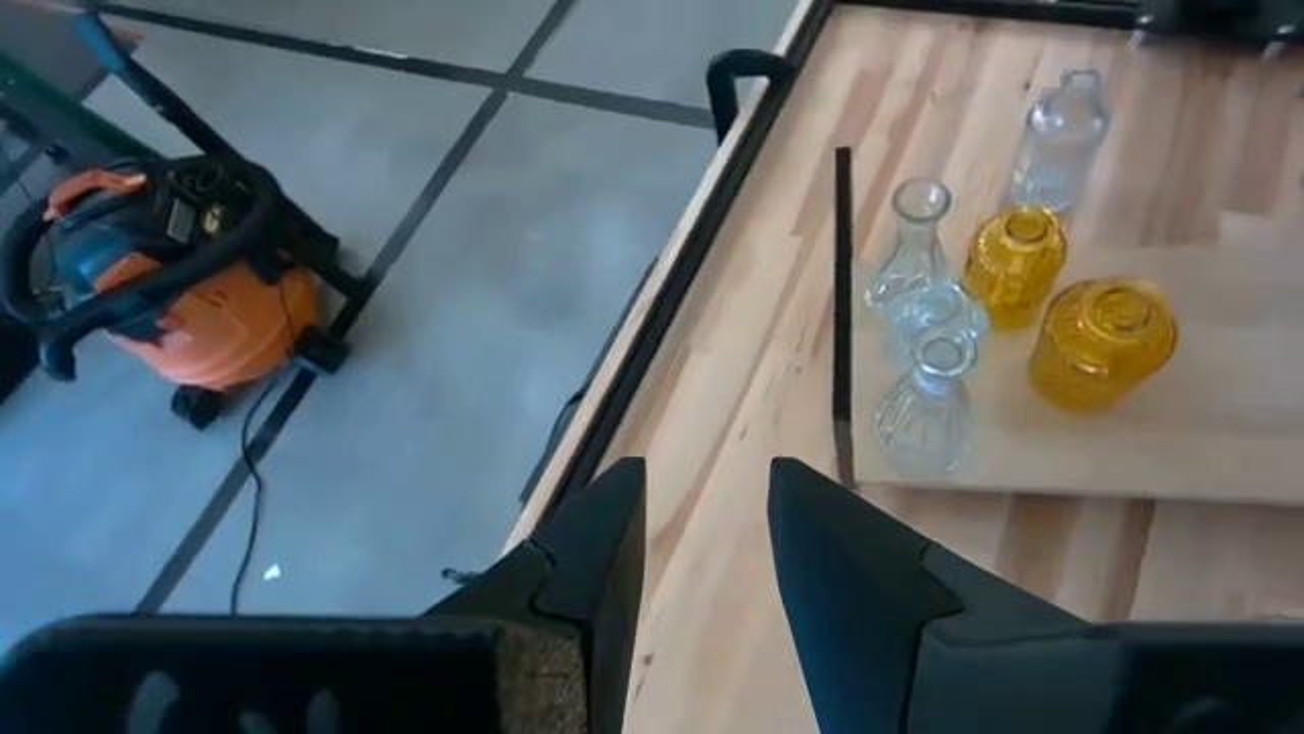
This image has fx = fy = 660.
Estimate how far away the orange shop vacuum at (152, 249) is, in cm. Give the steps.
Real span ≈ 70.5 cm
Edge pixels: (45, 367), (239, 155)
Span in pixels = √((239 − 45)² + (367 − 155)²) = 287 px
Distance from the camera = focal length × real span / span in pixels = 660 × 70.5 / 287 = 162.1 cm
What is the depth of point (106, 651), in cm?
3.5
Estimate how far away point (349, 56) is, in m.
2.530
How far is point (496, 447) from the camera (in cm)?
162.4
